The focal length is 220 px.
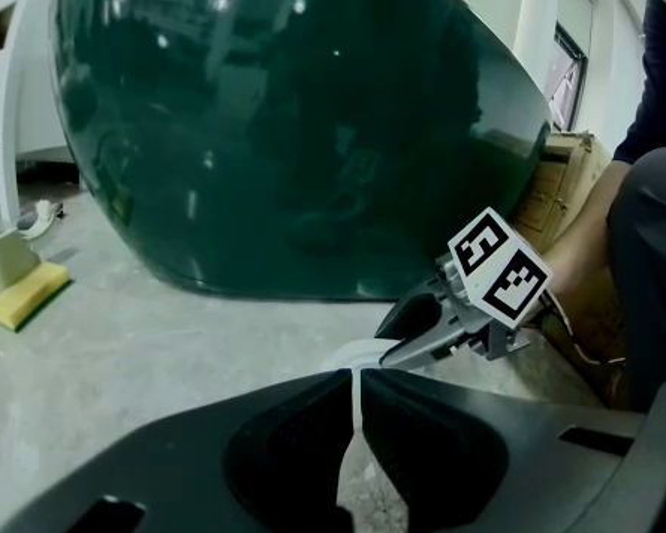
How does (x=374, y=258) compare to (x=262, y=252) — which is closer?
(x=262, y=252)

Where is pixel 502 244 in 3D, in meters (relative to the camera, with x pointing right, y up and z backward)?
(0.139, 0.018, -0.156)

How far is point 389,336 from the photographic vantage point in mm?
279

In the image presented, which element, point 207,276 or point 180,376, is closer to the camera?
point 180,376

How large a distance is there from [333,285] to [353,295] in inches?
2.28

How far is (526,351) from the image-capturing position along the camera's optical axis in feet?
1.439

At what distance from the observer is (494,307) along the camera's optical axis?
0.162 meters

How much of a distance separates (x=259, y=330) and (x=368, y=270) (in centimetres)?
21.4

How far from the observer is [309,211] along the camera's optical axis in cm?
31.1

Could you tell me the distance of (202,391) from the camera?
0.229 meters

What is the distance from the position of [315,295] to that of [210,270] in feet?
0.615

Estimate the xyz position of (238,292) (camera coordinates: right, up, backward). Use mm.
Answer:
(-163, -46, -379)

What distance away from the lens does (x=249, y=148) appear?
0.802 feet

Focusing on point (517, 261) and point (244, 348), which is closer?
point (517, 261)

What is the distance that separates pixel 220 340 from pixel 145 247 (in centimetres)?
19.3

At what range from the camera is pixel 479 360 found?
0.389 meters

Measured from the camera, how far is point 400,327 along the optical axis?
279 millimetres

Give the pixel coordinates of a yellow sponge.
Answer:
[26,291]
